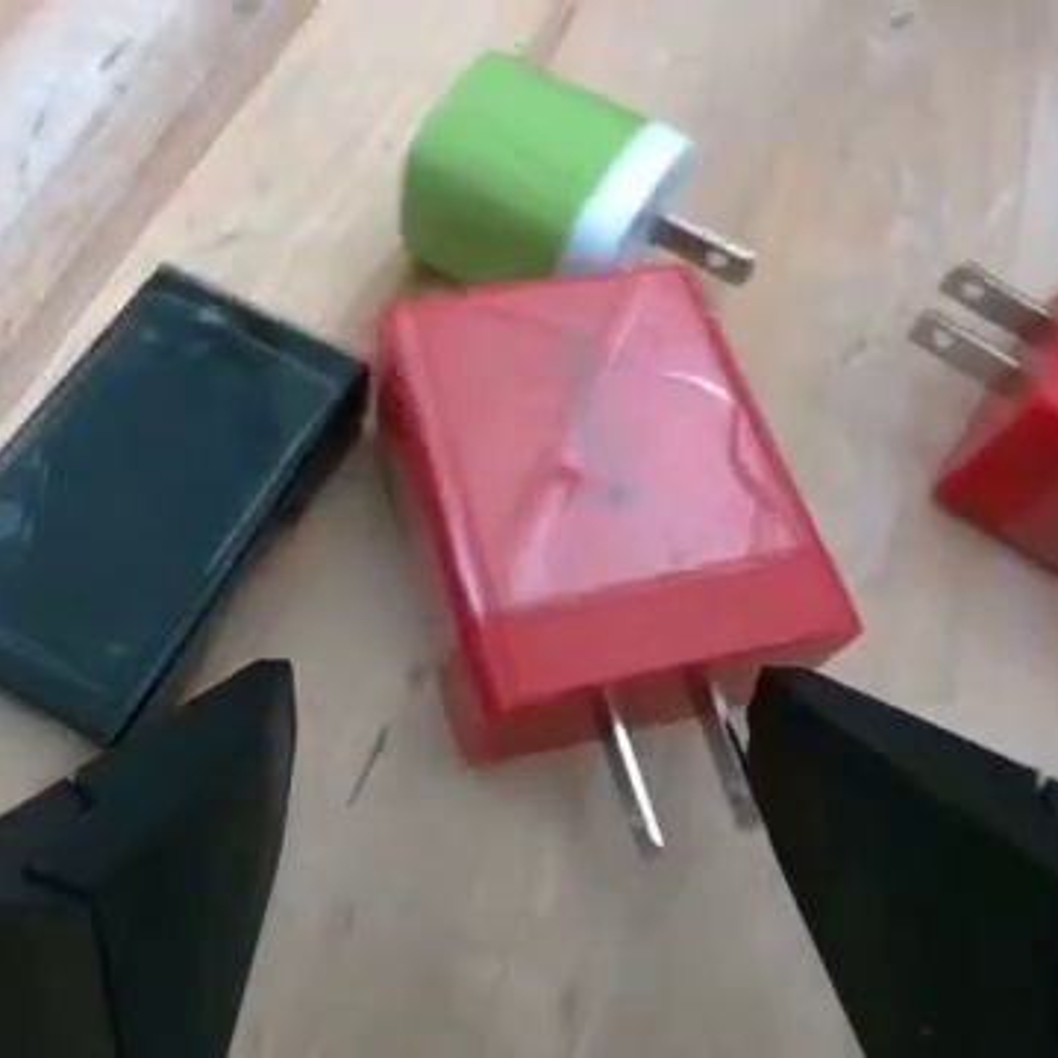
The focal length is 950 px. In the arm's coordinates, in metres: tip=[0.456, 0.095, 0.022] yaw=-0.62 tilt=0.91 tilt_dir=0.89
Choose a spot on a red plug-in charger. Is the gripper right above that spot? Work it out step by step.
Red plug-in charger: at (612, 504)
Spot straight below the gripper: (516, 696)
Gap right in the picture: about 0.010 m
Gap up in the picture: about 0.020 m
Picture right, in the arm's axes = (cos(yaw), sin(yaw)) = (cos(-0.62), sin(-0.62)) = (0.814, -0.581)
Picture up, in the arm's axes = (-sin(yaw), cos(yaw)) = (0.581, 0.814)
Move = gap right * picture right + gap up * picture up = 0.010 * (0.814, -0.581) + 0.020 * (0.581, 0.814) = (0.020, 0.010) m
Target = tip + move = (0.456, 0.095) + (0.020, 0.010) = (0.476, 0.105) m
Length of the move = sqrt(0.020^2 + 0.010^2) = 0.022 m
Lined up (within 0.02 m)? 0.022 >= 0.02, so no
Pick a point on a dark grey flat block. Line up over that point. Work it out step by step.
Dark grey flat block: at (130, 504)
Spot straight below the gripper: (516, 696)
Gap right in the picture: about -0.047 m
Gap up in the picture: about 0.023 m
Picture right, in the arm's axes = (cos(yaw), sin(yaw)) = (cos(-0.62), sin(-0.62)) = (0.814, -0.581)
Picture up, in the arm's axes = (-sin(yaw), cos(yaw)) = (0.581, 0.814)
Move = gap right * picture right + gap up * picture up = -0.047 * (0.814, -0.581) + 0.023 * (0.581, 0.814) = (-0.025, 0.046) m
Target = tip + move = (0.456, 0.095) + (-0.025, 0.046) = (0.431, 0.141) m
Length of the move = sqrt((-0.025)^2 + 0.046^2) = 0.052 m
Lined up before moving (within 0.02 m)? 0.052 >= 0.02, so no
